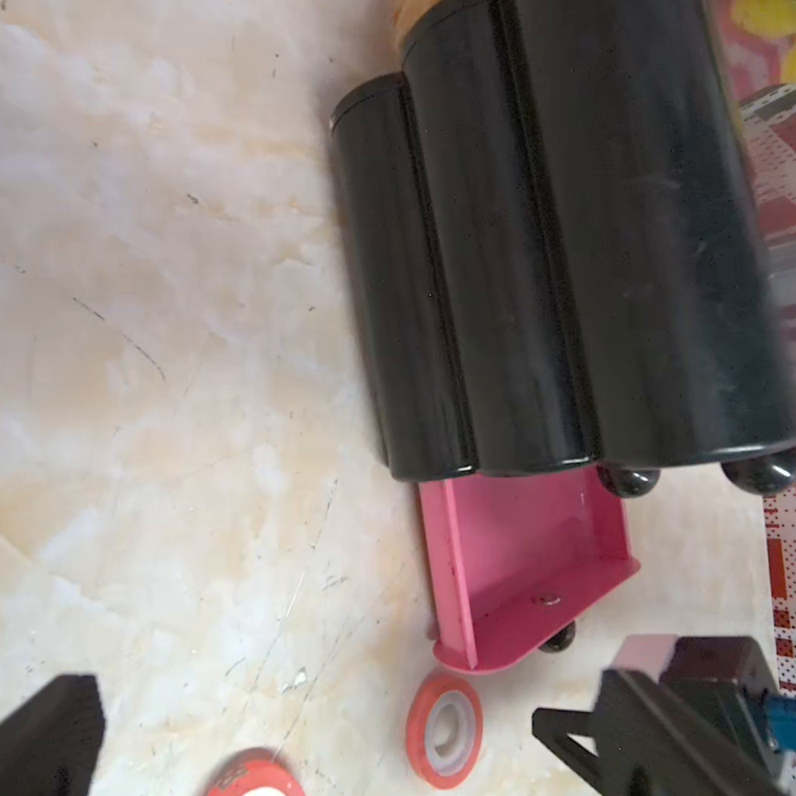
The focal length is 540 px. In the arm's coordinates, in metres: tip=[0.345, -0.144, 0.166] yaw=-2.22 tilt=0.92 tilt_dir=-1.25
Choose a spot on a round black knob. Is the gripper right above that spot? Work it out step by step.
Round black knob: pixel (772, 482)
Where the gripper would land: (111, 611)
Gap right in the image ≈ 0.215 m
Gap up in the image ≈ 0.048 m
Image right, in the arm's axes = (cos(yaw), sin(yaw)) = (cos(-2.22), sin(-2.22)) = (-0.605, -0.797)
Image up, in the arm's axes = (-sin(yaw), cos(yaw)) = (0.797, -0.605)
Move = gap right × image right + gap up × image up = 0.215 × (-0.605, -0.797) + 0.048 × (0.797, -0.605) = (-0.092, -0.200) m
Goal = tip + move = (0.345, -0.144) + (-0.092, -0.200) = (0.253, -0.344) m
Distance to move = √((-0.092)² + (-0.200)²) = 0.220 m
Lined up (within 0.02 m)? 0.220 ≥ 0.02, so no
